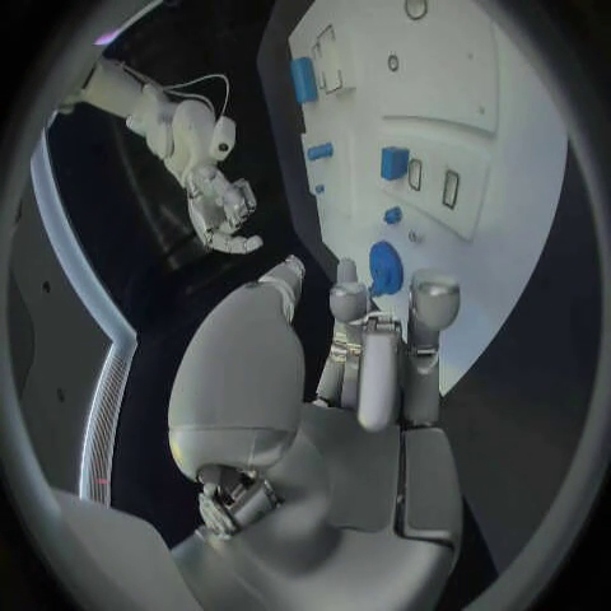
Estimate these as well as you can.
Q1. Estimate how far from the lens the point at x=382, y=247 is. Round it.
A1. 20 centimetres.

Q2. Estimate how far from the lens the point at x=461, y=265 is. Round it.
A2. 11 centimetres.

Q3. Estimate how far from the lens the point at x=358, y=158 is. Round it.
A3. 18 centimetres.

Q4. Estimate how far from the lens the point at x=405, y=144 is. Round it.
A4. 11 centimetres.

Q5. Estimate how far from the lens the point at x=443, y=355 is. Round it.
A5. 16 centimetres.

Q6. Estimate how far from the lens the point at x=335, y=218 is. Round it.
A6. 29 centimetres.

